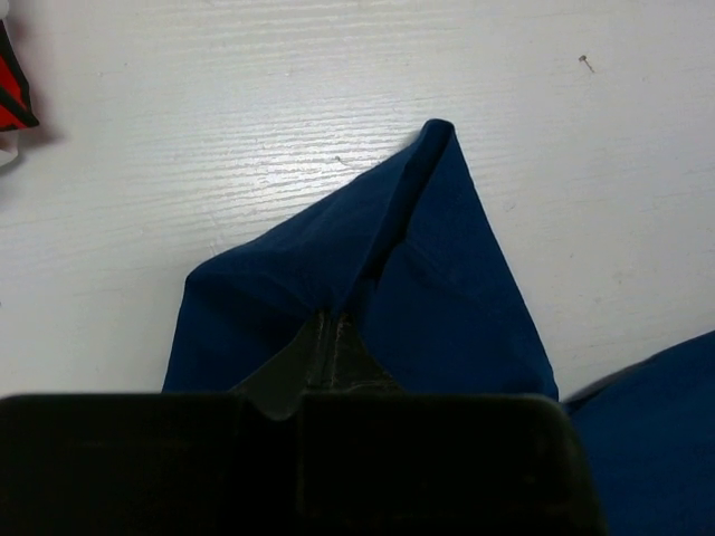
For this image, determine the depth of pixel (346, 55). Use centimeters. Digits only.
19.7
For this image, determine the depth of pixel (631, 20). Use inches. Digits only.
8.3
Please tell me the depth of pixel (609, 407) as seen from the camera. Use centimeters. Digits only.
22.0
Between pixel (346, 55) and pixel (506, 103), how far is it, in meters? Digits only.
0.079
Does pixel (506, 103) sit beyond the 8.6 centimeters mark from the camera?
Yes.
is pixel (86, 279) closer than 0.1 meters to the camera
No.
